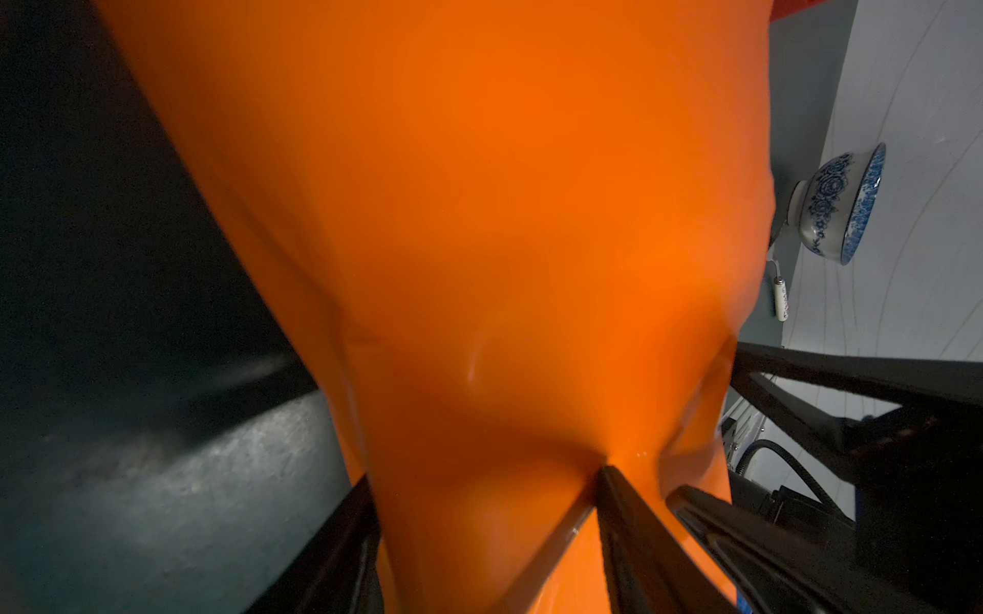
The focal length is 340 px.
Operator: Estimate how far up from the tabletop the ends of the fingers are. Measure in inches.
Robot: 2.2 inches
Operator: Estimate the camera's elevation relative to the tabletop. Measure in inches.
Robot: 4.6 inches
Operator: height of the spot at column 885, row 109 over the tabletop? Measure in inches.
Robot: 1.5 inches
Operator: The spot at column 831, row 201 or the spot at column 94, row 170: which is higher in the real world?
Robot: The spot at column 831, row 201
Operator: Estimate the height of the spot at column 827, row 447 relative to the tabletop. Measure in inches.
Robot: 4.2 inches
